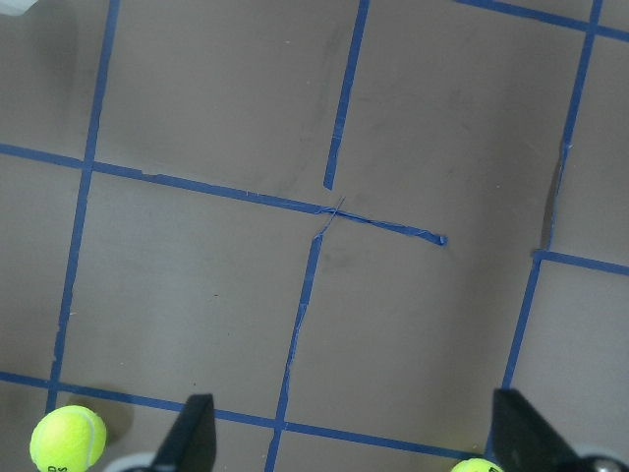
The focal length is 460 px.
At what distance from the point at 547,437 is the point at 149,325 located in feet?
1.458

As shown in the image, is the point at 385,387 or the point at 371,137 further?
the point at 385,387

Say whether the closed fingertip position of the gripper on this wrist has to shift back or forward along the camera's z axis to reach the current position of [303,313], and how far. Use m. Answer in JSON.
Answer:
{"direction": "forward", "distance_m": 0.332}

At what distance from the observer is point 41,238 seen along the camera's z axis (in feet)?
1.553

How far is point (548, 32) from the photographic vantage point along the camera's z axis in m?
0.471

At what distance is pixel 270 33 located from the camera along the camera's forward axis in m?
0.460

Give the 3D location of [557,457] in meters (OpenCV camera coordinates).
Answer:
(0.058, 0.053, 0.109)

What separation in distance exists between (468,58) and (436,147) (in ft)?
0.312

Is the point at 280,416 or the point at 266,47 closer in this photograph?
the point at 266,47

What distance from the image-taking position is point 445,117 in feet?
1.561

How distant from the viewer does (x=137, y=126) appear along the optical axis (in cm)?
46.5

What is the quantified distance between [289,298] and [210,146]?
0.180m

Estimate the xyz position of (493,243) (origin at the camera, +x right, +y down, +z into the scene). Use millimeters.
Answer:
(192, 6, 493)

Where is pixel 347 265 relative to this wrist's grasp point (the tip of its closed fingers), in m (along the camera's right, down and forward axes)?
(0.022, -0.027, 0.329)

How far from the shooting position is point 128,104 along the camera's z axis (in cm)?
46.2

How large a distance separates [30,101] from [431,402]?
1.736 feet

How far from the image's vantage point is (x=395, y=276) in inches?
19.39

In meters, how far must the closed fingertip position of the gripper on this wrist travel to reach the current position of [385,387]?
0.368

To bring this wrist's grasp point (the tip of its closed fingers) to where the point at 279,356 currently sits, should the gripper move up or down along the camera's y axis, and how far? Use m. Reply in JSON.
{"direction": "down", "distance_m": 0.072}

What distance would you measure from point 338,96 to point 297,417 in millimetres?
349

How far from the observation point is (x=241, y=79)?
46.4 centimetres

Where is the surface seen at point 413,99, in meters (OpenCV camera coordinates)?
(0.101, -0.143, 0.473)

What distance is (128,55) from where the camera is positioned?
0.457 meters

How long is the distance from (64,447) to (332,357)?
0.278m
